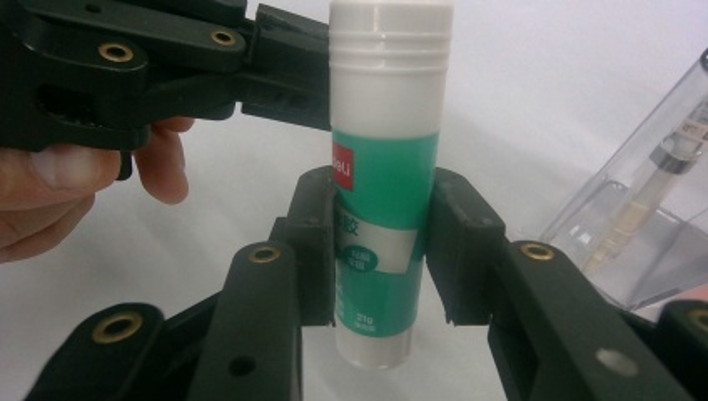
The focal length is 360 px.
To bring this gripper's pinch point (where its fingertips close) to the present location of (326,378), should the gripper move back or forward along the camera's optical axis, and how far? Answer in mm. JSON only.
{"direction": "forward", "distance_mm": 32}

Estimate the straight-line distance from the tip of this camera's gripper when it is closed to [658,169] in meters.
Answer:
0.097

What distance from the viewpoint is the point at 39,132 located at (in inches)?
2.72

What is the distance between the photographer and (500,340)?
2.80 inches

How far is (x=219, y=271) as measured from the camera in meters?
0.170

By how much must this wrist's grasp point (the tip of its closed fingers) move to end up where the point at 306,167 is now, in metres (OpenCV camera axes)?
(-0.034, -0.024, 0.085)

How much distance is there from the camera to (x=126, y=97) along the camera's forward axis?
68 millimetres

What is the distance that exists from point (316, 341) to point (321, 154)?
0.097 m

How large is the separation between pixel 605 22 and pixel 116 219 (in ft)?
1.066

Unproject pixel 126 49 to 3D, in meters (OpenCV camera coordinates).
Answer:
(-0.043, -0.028, 0.067)

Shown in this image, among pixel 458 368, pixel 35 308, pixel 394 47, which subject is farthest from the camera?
pixel 35 308

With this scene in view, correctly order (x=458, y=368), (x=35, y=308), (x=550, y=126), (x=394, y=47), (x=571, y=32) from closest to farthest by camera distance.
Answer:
1. (x=394, y=47)
2. (x=458, y=368)
3. (x=35, y=308)
4. (x=550, y=126)
5. (x=571, y=32)

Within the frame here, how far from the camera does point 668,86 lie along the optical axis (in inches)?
8.30

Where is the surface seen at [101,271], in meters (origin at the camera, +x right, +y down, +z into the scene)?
(-0.122, 0.034, 0.174)

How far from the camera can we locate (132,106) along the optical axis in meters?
0.070

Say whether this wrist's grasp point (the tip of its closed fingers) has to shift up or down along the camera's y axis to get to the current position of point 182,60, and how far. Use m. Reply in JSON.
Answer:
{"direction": "up", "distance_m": 0.036}

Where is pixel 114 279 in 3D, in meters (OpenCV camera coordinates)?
(-0.113, 0.038, 0.171)

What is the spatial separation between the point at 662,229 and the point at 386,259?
0.158 meters

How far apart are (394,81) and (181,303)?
147mm

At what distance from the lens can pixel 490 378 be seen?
141 mm

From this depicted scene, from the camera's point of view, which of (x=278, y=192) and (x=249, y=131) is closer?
(x=278, y=192)

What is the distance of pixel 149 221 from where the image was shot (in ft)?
0.611

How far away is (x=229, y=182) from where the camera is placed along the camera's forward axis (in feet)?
0.641

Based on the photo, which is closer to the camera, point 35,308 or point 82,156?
point 82,156

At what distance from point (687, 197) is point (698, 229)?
17mm

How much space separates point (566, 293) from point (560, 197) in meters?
0.137
